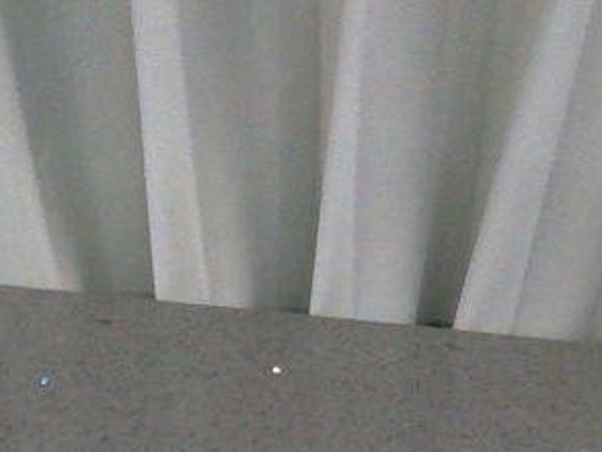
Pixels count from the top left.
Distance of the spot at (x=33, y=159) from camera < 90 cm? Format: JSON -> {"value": true}
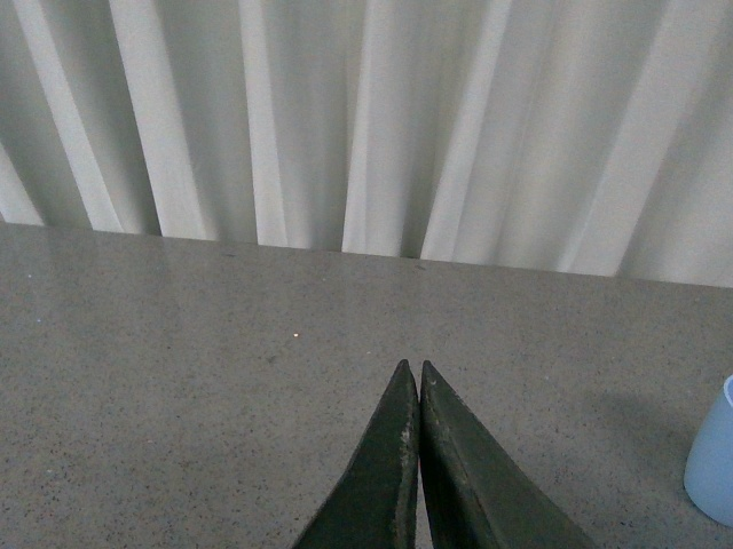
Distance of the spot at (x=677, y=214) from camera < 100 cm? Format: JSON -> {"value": true}
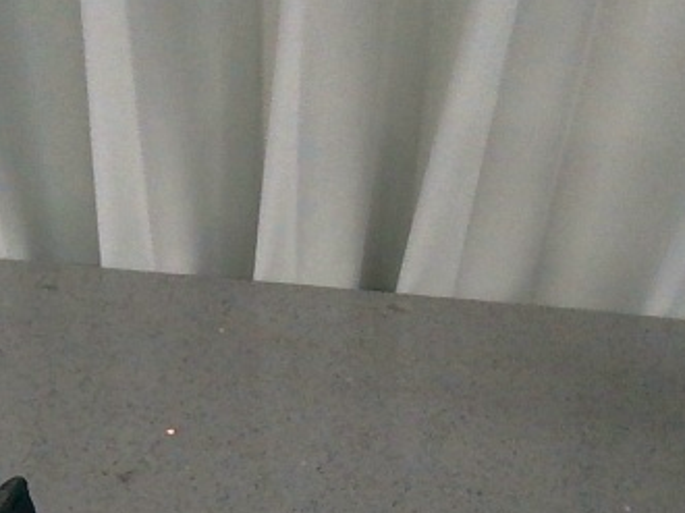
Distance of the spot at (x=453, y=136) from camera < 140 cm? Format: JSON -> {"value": true}
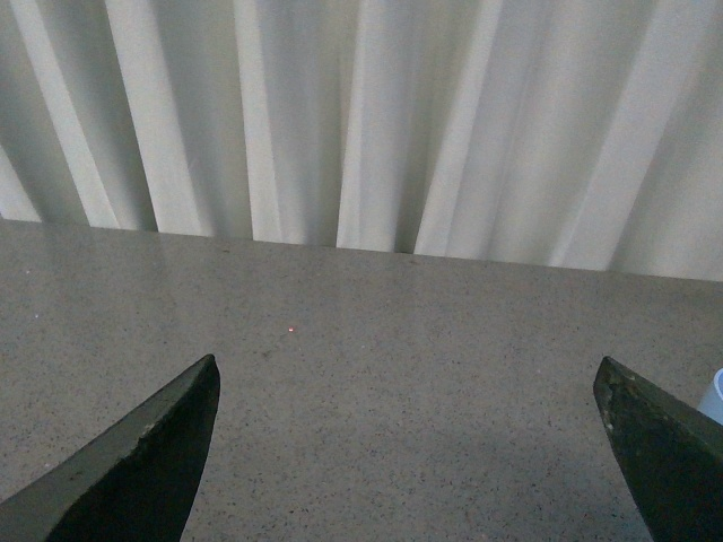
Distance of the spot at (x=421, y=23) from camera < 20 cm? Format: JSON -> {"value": false}
